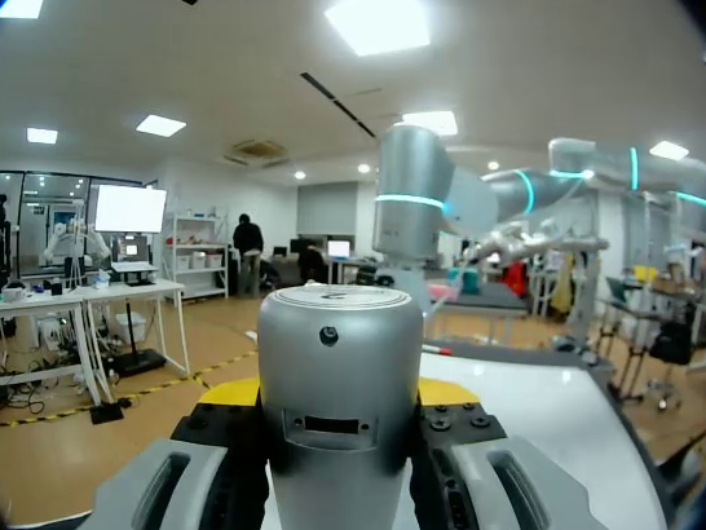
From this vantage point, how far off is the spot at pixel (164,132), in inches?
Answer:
It's 110.1 in away.
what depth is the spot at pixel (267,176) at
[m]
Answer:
Looks like 5.324 m.
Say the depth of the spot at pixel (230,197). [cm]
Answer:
Close to 499.0 cm.
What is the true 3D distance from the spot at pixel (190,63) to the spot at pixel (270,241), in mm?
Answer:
I get 4498 mm.
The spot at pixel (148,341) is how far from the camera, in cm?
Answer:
I'd say 220.1 cm.
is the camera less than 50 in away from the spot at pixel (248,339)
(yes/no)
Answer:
no
